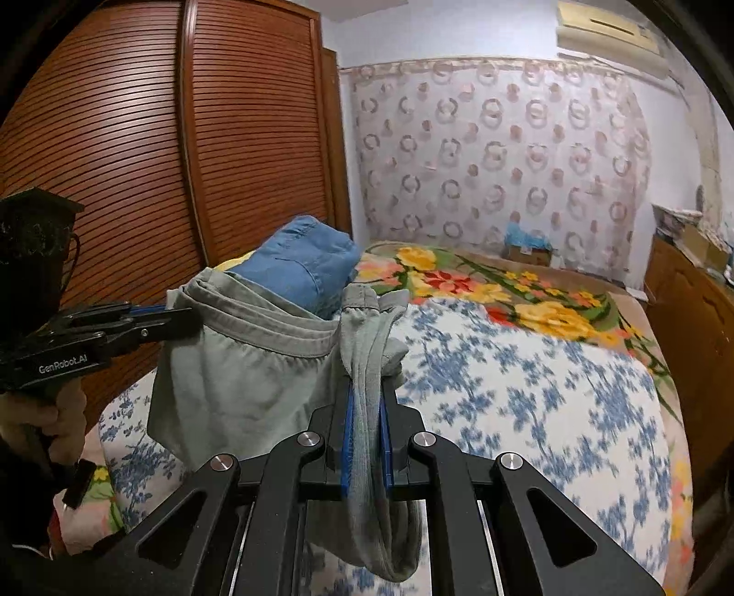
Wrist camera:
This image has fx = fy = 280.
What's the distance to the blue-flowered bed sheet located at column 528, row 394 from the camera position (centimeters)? 25.3 centimeters or so.
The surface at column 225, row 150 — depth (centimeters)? Around 76.4 centimeters.
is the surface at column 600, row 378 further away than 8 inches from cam Yes.
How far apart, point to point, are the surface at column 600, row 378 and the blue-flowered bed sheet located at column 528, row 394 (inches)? About 4.4 inches.
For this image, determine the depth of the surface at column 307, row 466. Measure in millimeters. That's 70 millimeters.
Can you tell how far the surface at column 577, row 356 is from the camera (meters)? Depth: 0.287 meters.
